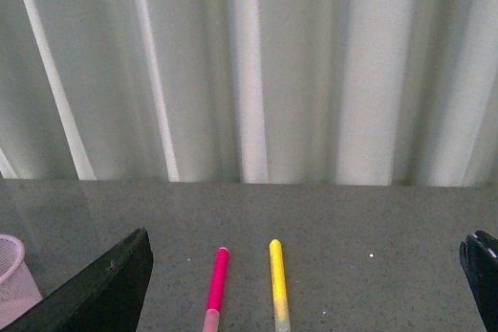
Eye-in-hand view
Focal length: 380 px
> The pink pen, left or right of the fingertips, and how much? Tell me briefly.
Approximately 7.0 cm to the left.
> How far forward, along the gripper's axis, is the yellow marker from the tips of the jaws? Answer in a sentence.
The yellow marker is 23.3 cm ahead.
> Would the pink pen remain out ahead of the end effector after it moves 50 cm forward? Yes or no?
No.
